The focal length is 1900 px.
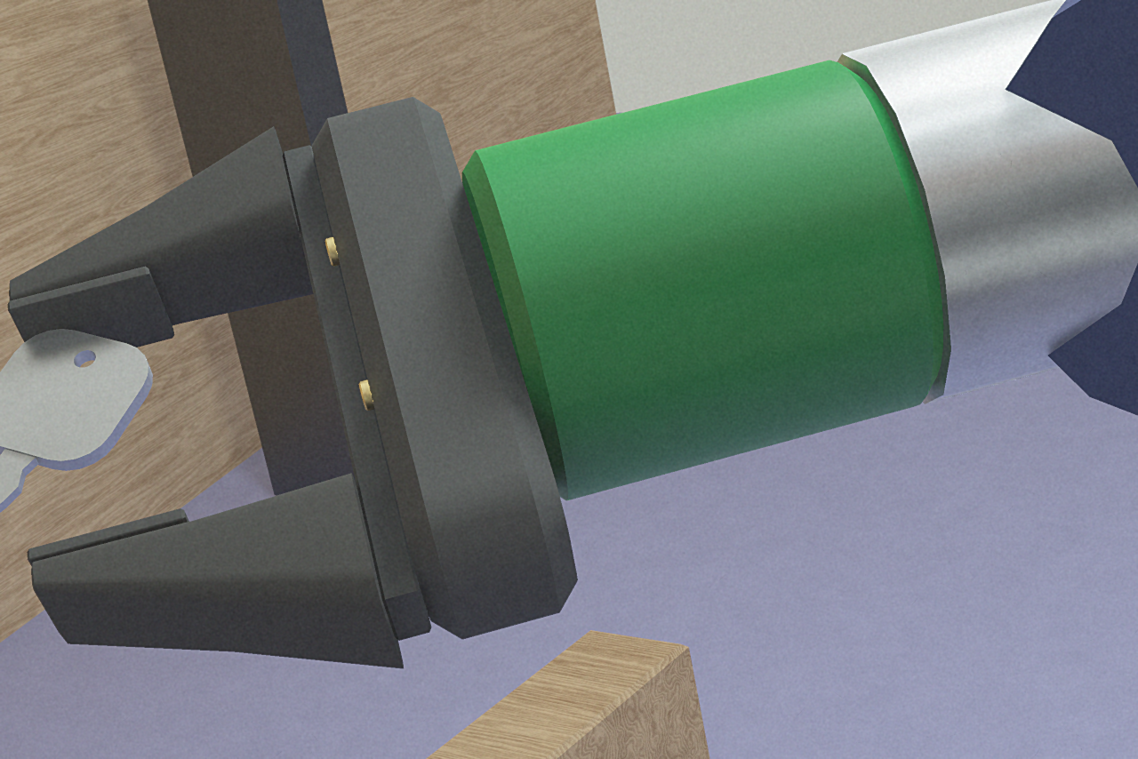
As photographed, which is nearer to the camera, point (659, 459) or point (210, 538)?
point (210, 538)

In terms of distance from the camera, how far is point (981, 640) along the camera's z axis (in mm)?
2302

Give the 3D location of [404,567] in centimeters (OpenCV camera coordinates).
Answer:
(-2.6, 2.9, 29.5)

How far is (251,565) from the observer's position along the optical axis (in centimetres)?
29.2

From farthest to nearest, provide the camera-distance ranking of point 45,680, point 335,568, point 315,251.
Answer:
point 45,680
point 315,251
point 335,568

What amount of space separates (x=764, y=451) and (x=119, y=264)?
8.940ft

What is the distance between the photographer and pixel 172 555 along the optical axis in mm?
296

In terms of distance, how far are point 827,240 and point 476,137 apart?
413.0 cm

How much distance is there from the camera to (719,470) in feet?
9.82

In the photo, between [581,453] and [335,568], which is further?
[581,453]

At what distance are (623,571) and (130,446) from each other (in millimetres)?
967

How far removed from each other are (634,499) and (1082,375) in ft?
8.62

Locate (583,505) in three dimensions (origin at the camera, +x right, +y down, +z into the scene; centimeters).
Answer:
(2.3, 19.6, 296.3)

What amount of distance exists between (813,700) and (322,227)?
6.452ft

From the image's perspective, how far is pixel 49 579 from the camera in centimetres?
29.7

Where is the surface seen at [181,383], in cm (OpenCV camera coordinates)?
(-67.8, 0.7, 332.8)

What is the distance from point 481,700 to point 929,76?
7.028 ft

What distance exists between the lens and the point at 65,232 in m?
3.06

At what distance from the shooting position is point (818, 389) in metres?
0.31

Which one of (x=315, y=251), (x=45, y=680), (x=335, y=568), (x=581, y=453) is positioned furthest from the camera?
(x=45, y=680)

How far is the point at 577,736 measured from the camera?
53.37 inches

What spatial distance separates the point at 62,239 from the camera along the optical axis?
3.06 m
